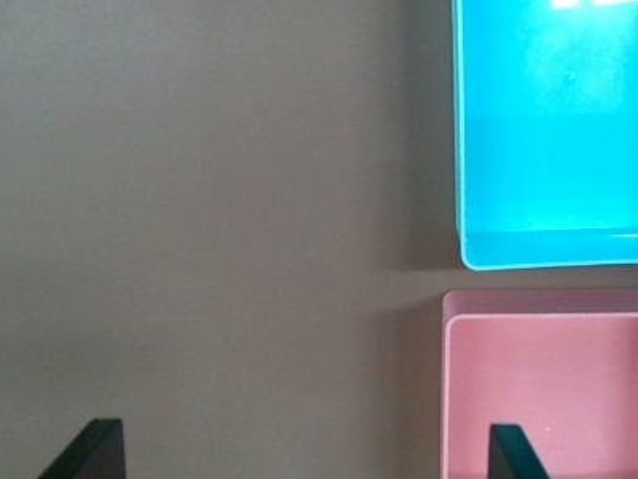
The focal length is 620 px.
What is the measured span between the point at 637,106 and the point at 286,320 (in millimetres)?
410

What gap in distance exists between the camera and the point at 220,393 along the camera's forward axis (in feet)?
2.234

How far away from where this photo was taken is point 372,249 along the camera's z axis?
0.632 meters

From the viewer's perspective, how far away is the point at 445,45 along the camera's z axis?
1.907 ft

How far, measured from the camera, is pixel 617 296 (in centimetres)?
59.3

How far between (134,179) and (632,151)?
496 mm

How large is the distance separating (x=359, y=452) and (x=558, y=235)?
315 millimetres

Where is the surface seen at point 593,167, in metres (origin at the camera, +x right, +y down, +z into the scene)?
(0.272, -0.071, 0.598)

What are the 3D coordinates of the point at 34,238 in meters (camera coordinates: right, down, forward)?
(-0.293, -0.001, 0.657)

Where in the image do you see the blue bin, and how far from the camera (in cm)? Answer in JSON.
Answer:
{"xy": [590, 65], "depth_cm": 57.7}

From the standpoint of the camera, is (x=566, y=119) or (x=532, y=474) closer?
(x=532, y=474)

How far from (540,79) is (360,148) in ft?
0.612

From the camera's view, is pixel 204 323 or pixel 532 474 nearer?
pixel 532 474

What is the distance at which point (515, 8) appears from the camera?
571 mm

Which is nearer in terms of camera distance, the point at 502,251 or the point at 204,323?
the point at 502,251

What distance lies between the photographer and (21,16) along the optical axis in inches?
23.86

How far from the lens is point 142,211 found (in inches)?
25.25

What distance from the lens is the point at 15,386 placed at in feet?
2.289
